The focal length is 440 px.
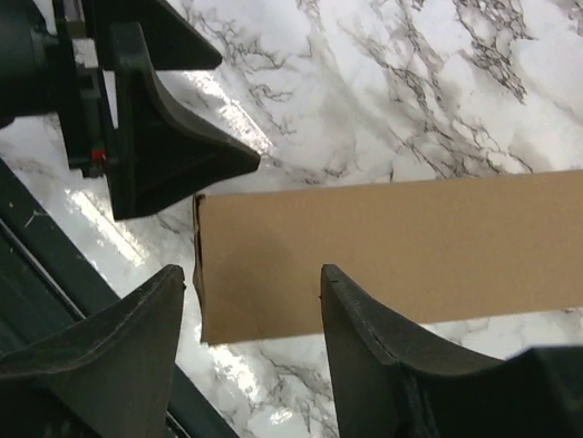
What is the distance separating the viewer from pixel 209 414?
0.369m

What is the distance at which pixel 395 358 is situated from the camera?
0.072 m

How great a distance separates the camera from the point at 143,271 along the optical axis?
1.166 feet

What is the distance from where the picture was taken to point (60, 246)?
346mm

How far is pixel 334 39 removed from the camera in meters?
0.369

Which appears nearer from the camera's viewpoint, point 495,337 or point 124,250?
point 124,250

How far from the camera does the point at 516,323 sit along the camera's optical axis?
40.1 centimetres

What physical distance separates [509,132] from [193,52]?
28.2 cm

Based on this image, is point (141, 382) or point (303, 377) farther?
point (303, 377)

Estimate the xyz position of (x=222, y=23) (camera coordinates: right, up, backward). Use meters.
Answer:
(-0.057, 0.161, -0.356)

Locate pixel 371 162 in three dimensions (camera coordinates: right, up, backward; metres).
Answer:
(0.068, 0.049, -0.378)

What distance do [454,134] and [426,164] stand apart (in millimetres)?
36

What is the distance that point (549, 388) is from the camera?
3.4 cm

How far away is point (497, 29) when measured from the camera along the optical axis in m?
0.389

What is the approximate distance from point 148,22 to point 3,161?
0.185m

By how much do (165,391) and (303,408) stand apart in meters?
0.287

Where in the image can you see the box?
(421, 242)

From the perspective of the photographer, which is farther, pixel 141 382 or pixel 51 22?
pixel 51 22
